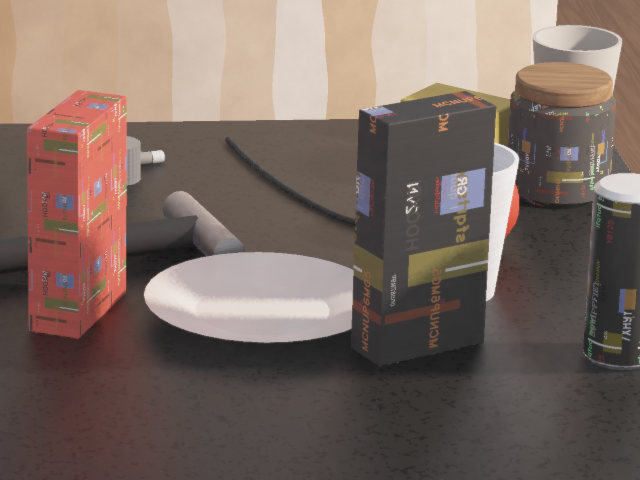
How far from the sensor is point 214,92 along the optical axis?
110.68 inches

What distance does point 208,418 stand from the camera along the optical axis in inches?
78.19

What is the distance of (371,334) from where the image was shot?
2077mm

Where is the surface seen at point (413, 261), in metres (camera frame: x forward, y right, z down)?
(2.061, 0.066, 0.015)

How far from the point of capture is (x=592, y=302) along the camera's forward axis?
6.808 feet

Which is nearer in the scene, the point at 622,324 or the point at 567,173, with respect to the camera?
the point at 622,324

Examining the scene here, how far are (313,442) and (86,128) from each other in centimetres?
29.1

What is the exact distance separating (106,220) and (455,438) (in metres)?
0.332

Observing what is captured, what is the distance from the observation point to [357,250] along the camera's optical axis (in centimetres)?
207.4

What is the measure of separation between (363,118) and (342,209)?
34.3 cm

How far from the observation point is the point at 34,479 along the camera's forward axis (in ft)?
6.201

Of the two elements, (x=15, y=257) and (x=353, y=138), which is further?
(x=353, y=138)

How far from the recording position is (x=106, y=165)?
83.19 inches

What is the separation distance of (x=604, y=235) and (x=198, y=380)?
30.4cm

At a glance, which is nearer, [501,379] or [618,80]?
[501,379]

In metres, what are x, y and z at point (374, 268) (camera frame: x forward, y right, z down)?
(2.058, 0.039, 0.020)

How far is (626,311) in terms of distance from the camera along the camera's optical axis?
206.2 centimetres

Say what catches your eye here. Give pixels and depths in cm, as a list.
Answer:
- jar (561, 132): 236.1 cm
- plate (255, 297): 218.1 cm
